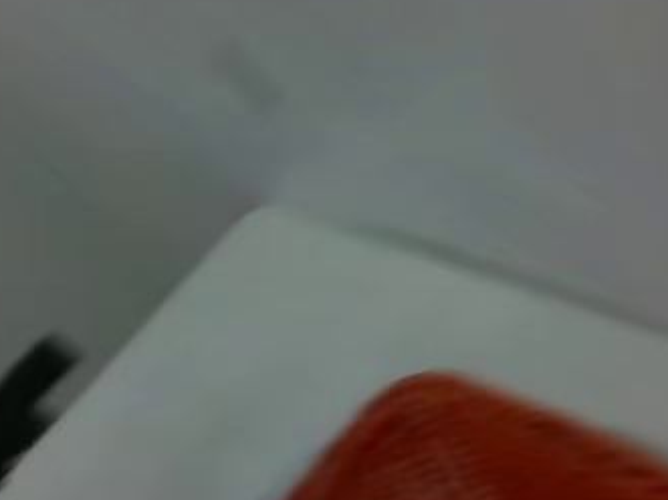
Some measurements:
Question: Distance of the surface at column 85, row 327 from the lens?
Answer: 124.5 cm

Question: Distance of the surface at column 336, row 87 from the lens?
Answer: 60.1 cm

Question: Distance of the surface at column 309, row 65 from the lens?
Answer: 59.6 cm

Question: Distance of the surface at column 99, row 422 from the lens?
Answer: 89.6 cm

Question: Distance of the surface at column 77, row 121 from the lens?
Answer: 98.2 cm

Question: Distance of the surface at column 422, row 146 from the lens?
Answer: 59.2 cm

